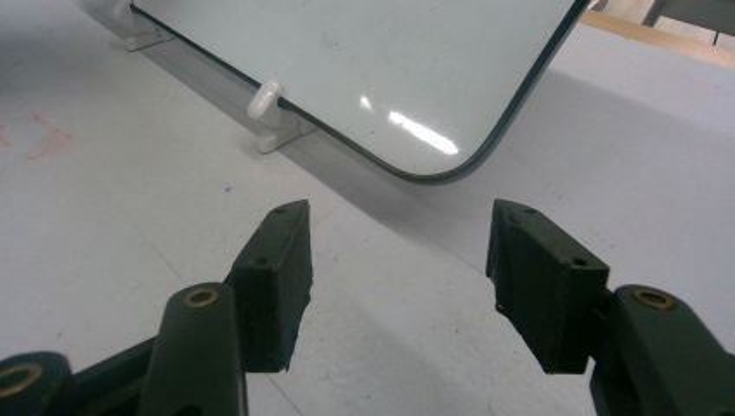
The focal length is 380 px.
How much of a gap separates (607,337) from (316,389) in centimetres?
10.1

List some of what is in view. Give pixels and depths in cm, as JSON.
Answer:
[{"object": "small white clip", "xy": [267, 99], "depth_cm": 19.5}, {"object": "board", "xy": [451, 163], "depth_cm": 15.7}]

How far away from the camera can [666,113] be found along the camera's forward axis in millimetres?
255

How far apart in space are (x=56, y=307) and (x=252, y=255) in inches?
5.28

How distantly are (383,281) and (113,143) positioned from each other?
17.9 cm

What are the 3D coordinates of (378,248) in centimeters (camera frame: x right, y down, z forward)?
(0.6, 1.9, 17.6)

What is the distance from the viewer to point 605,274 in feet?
0.225

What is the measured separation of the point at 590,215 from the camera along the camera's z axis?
0.194m

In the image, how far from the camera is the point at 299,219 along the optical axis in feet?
0.298

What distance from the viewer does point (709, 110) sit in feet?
0.851

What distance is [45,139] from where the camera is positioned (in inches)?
8.60

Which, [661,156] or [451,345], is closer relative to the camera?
[451,345]

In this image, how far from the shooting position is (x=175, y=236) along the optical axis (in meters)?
0.177

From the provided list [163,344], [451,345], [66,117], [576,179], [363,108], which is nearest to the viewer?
[163,344]

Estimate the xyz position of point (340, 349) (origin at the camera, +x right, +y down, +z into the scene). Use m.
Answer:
(-0.010, 0.055, 0.145)

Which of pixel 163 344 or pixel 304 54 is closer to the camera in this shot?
pixel 163 344

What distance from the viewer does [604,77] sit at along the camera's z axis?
0.284 m

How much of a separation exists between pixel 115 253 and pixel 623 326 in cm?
19.0
